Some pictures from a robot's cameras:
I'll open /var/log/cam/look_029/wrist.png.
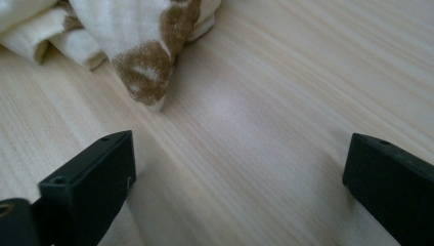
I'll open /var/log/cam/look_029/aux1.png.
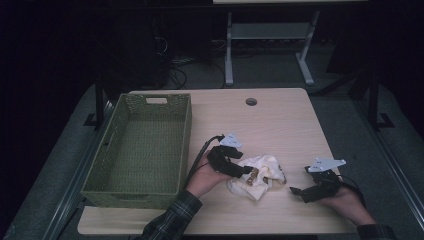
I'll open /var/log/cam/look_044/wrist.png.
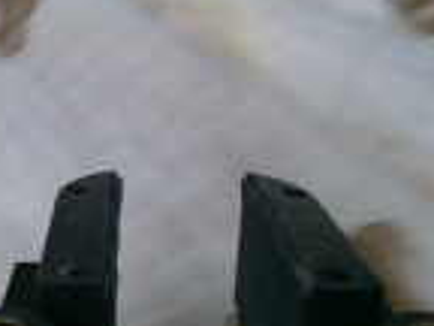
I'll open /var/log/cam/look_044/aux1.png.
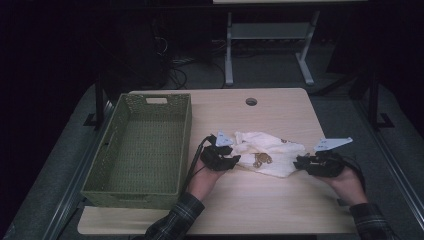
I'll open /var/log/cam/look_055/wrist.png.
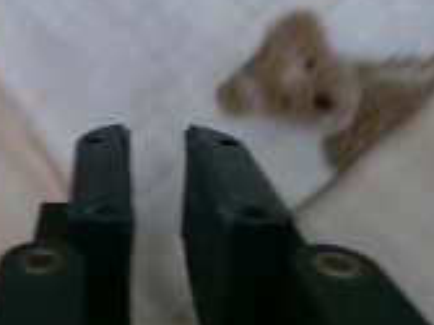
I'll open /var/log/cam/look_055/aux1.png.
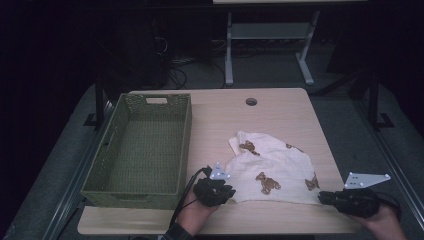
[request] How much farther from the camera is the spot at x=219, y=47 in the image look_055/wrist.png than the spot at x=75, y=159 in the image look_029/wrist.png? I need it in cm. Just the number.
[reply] 9.7
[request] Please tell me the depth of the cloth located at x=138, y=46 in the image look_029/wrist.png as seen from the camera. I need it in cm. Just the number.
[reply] 9.4
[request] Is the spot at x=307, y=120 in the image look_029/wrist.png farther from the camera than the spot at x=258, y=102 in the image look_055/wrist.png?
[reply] no
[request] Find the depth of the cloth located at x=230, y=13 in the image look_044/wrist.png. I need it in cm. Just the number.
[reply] 19.6
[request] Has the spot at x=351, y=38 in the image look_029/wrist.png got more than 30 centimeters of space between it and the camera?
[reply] no
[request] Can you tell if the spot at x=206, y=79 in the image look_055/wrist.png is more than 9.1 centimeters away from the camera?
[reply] yes
